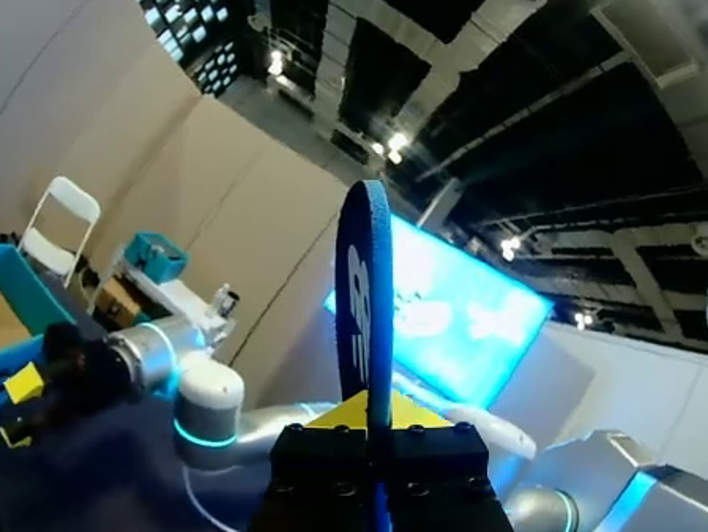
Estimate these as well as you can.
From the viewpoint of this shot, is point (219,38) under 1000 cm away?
yep

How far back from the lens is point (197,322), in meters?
1.611 m

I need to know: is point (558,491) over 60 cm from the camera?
nope

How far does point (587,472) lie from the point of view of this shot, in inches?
13.5 in

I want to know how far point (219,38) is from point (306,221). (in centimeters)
714.6 cm

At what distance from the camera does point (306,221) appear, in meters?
2.169 m

